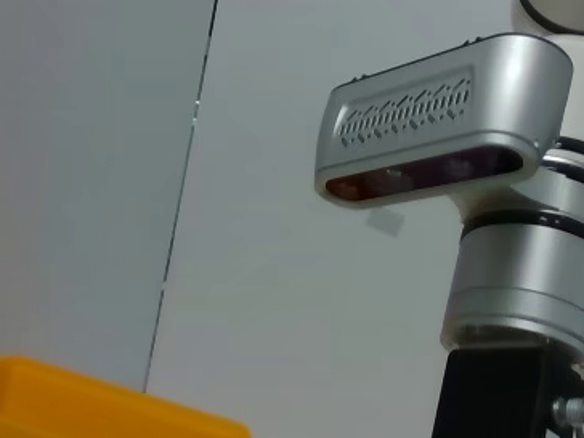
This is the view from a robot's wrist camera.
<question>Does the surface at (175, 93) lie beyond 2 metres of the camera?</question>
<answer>no</answer>
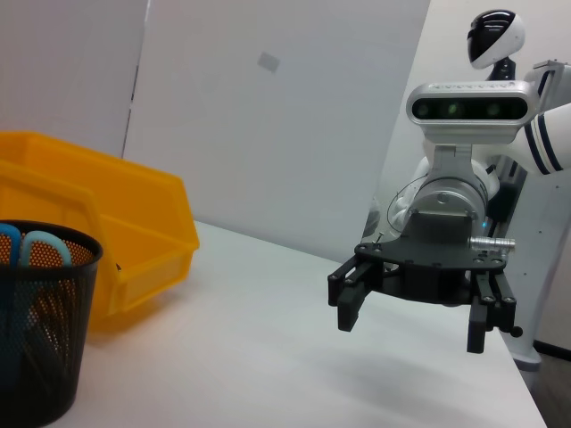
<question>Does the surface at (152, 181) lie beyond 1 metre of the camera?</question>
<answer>no</answer>
